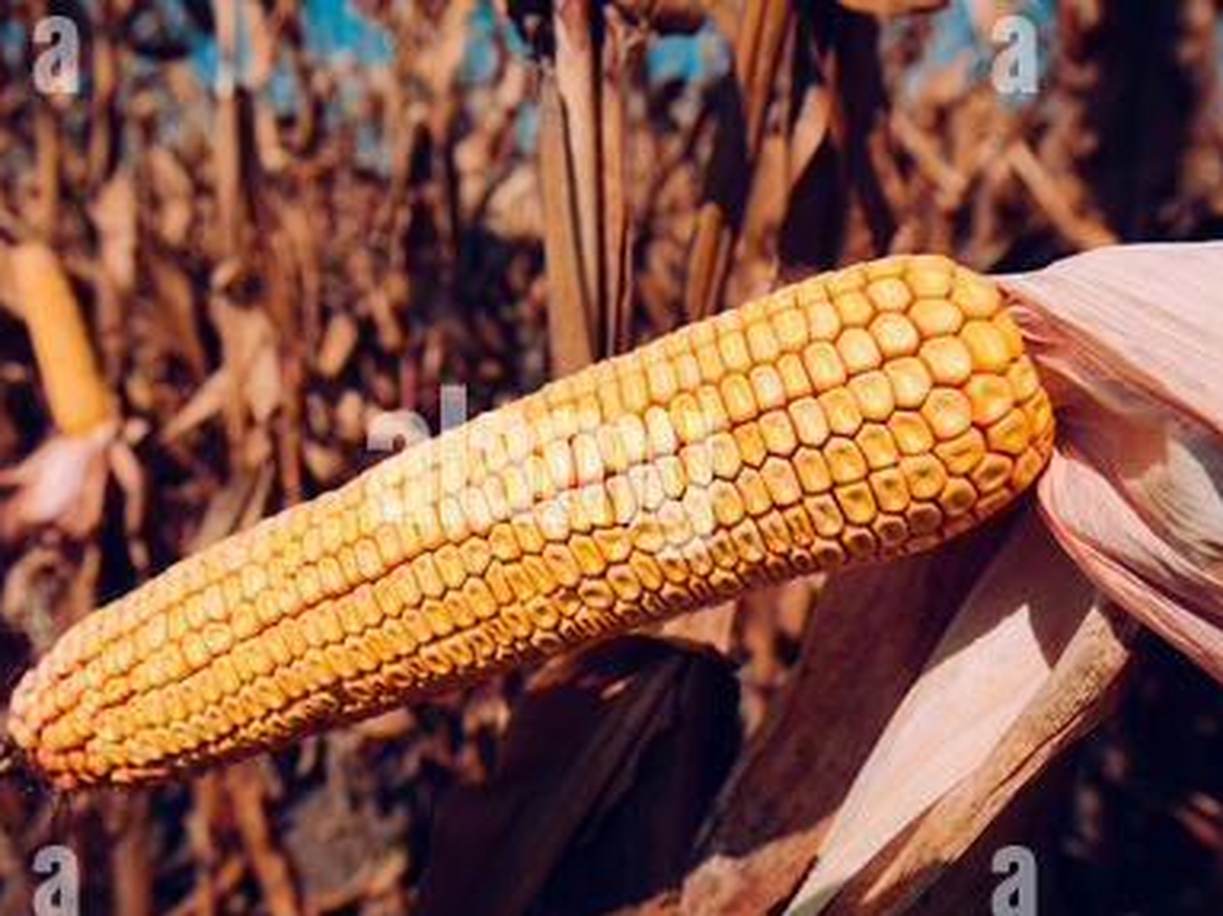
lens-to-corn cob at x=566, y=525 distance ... 0.15 m
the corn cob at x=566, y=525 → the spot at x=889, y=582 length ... 0.08 m
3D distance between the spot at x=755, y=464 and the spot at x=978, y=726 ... 0.07 m
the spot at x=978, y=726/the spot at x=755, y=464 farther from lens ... The spot at x=978, y=726
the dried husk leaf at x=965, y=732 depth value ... 0.17 m
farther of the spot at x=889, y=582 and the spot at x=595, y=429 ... The spot at x=889, y=582
